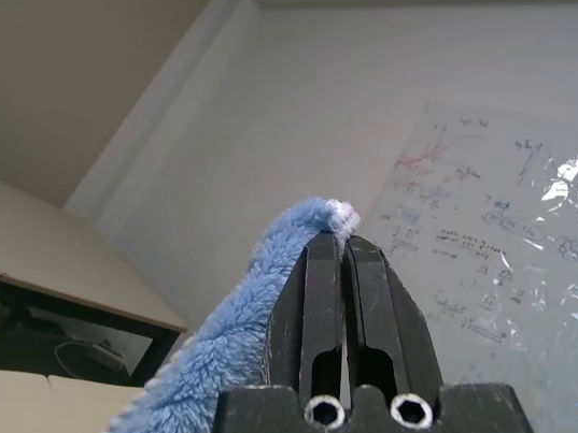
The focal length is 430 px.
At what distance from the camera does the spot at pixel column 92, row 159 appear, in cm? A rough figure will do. ~254 cm
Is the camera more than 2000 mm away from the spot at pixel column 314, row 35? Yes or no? Yes
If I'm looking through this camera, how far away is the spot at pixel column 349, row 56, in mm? ~2166 mm
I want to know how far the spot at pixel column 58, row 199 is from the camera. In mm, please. ~2474 mm
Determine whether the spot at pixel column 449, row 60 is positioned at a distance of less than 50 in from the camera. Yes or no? No
